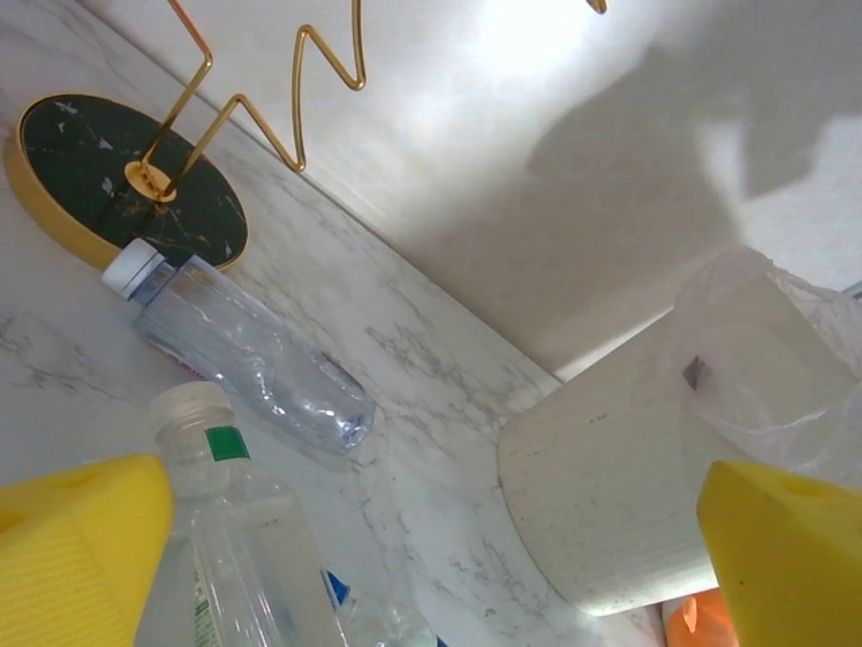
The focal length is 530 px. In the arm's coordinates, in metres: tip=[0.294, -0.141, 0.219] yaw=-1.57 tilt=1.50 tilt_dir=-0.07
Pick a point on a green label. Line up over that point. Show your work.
Green label: pixel (228, 444)
Going straight down, the gripper lands: below the picture
Offset right in the picture: about 0.019 m
Offset up in the picture: about 0.118 m
Picture right, in the arm's axes = (cos(yaw), sin(yaw)) = (cos(-1.57), sin(-1.57)) = (0.001, -1.000)
Picture up, in the arm's axes = (-sin(yaw), cos(yaw)) = (1.000, 0.001)
Move = offset right * picture right + offset up * picture up = 0.019 * (0.001, -1.000) + 0.118 * (1.000, 0.001) = (0.118, -0.019) m
Goal = tip + move = (0.294, -0.141) + (0.118, -0.019) = (0.412, -0.160) m
Distance to move = sqrt(0.118^2 + (-0.019)^2) = 0.120 m
Lined up to begin with (within 0.02 m)? 0.120 >= 0.02, so no
